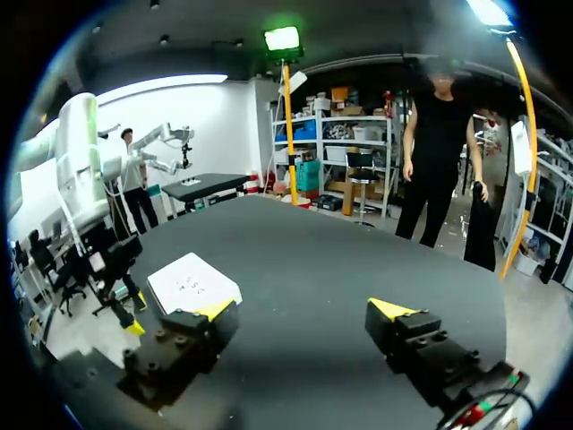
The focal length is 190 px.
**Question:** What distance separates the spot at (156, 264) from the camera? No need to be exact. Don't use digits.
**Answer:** forty-four centimetres

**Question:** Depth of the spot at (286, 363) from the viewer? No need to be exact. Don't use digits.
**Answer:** twenty-two centimetres

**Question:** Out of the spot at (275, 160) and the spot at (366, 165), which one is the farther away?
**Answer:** the spot at (275, 160)

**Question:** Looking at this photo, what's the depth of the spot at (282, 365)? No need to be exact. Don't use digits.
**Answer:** twenty-two centimetres

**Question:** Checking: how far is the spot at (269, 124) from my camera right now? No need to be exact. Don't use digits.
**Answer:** three hundred forty-two centimetres

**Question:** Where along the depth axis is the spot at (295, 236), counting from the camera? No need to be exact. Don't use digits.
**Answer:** fifty-seven centimetres

